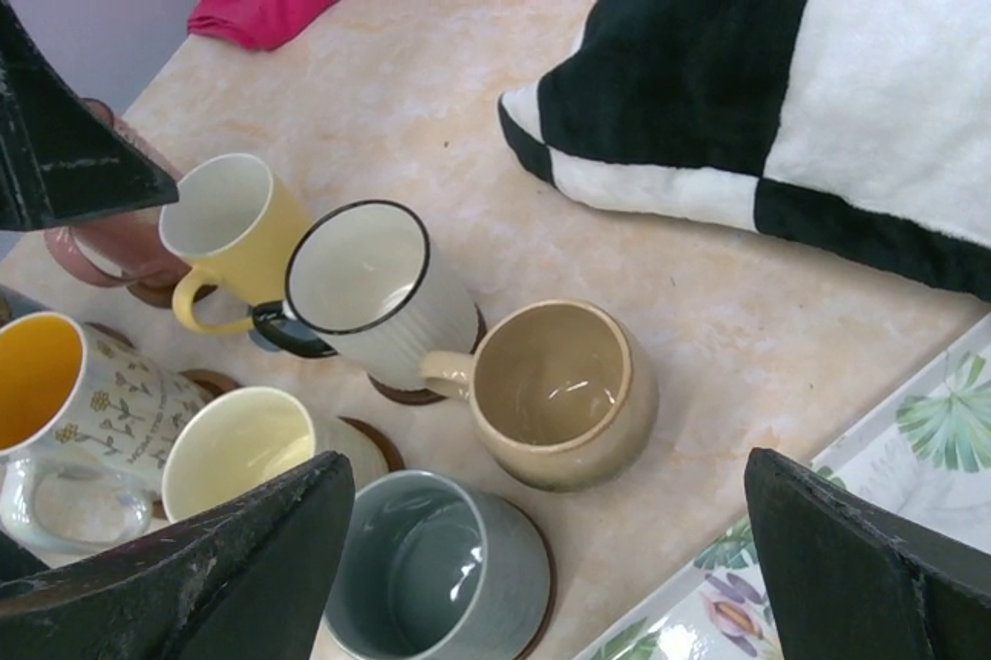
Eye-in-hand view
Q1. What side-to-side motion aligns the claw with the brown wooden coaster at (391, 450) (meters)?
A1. Left by 0.11 m.

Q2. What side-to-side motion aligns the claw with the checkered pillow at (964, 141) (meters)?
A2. Right by 0.19 m.

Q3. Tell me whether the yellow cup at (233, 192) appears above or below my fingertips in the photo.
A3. Above.

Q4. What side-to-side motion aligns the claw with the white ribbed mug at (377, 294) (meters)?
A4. Left by 0.12 m.

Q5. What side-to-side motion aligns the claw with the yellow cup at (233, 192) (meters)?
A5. Left by 0.22 m.

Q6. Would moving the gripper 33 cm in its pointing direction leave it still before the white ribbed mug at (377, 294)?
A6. No.

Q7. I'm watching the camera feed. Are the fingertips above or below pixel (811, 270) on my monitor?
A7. Below.

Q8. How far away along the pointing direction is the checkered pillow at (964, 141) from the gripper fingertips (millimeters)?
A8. 198 mm.

